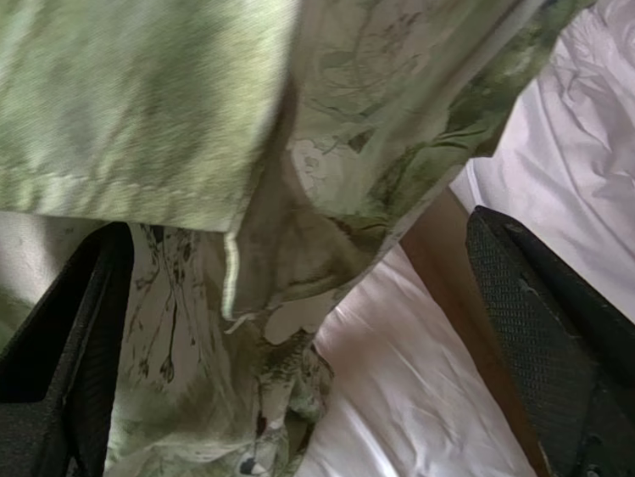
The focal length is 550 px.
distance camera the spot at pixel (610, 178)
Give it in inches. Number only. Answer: 49.3
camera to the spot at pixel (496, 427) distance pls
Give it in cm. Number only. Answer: 76.2
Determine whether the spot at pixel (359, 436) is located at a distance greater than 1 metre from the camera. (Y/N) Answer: N
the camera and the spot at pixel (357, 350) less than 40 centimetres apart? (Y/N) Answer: N
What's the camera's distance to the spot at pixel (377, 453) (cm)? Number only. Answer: 65.8
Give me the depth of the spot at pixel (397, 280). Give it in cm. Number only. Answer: 85.1
